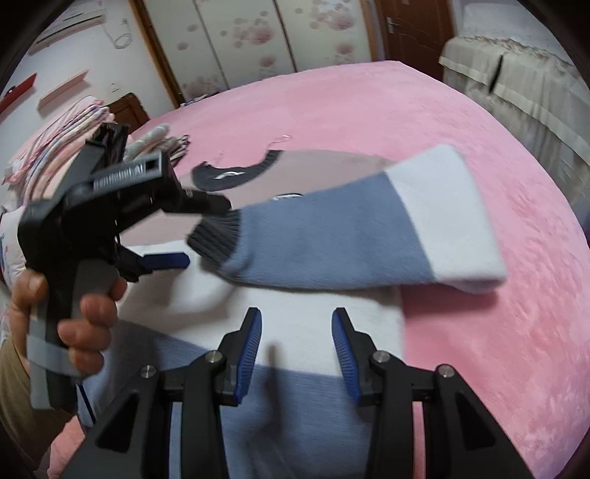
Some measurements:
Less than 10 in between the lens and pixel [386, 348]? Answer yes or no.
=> Yes
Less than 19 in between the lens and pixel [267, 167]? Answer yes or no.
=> Yes
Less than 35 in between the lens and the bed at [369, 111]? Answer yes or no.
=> Yes
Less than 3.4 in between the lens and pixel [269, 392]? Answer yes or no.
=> No
